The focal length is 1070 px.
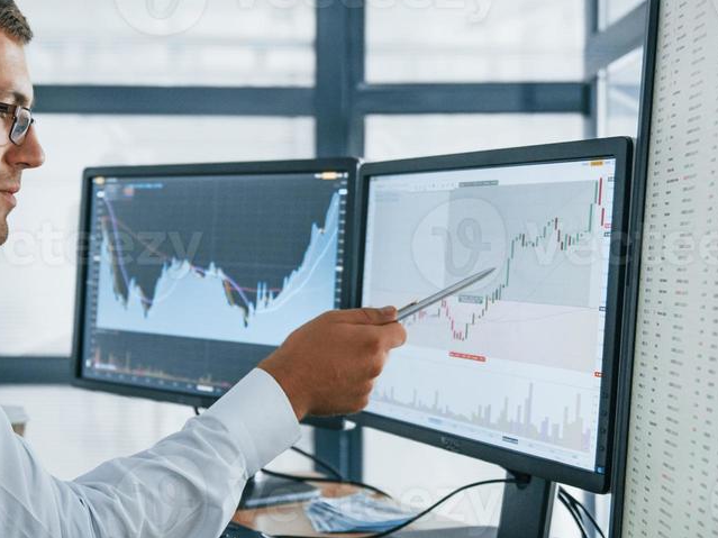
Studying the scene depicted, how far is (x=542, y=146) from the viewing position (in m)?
1.34

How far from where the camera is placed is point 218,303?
71.3 inches

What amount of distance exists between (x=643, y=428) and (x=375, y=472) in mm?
2204

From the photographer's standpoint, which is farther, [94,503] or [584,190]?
[584,190]

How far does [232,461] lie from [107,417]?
2023 mm

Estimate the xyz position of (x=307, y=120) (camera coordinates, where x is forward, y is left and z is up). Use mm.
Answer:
(3074, 151, 424)

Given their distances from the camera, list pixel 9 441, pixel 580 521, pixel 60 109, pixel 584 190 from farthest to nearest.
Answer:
pixel 60 109, pixel 580 521, pixel 584 190, pixel 9 441

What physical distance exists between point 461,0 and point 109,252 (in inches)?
61.1

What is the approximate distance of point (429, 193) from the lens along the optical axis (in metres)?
1.52

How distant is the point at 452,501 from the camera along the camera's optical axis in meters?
3.25

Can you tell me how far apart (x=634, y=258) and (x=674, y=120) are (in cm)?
15

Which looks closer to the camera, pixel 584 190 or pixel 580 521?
pixel 584 190

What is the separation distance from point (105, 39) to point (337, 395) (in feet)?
6.85

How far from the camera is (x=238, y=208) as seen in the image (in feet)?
5.99

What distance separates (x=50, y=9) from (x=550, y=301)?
2.20 meters

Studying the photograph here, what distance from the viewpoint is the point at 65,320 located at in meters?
3.05

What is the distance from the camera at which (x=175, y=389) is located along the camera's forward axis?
1.84 meters

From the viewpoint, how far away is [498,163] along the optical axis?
4.58 ft

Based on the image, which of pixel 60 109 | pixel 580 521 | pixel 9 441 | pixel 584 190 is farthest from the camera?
pixel 60 109

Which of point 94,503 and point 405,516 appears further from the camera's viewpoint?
point 405,516

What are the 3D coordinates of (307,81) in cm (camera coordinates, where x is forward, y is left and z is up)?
(308, 15, 54)

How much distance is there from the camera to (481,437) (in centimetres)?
139

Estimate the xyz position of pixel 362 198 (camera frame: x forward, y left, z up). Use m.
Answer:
(1.66, 0.00, 0.11)
